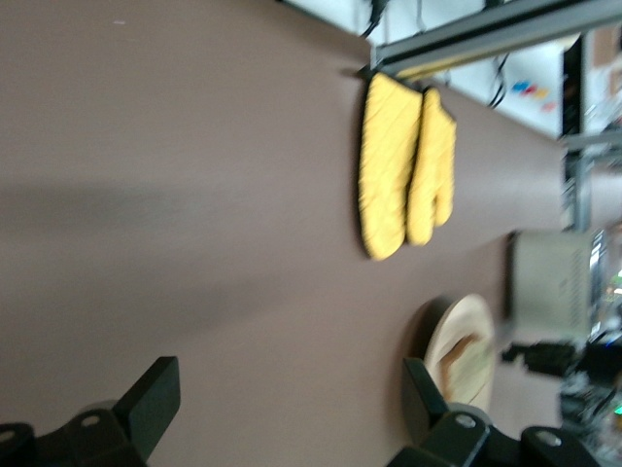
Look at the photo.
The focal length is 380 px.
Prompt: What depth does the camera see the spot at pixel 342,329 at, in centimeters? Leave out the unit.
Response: 45.5

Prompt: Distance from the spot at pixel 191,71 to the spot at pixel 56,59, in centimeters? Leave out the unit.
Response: 9.5

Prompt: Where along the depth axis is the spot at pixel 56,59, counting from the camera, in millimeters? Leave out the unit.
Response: 234

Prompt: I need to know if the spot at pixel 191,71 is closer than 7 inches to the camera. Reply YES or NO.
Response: NO.

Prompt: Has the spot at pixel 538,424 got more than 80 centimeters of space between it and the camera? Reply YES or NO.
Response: YES.

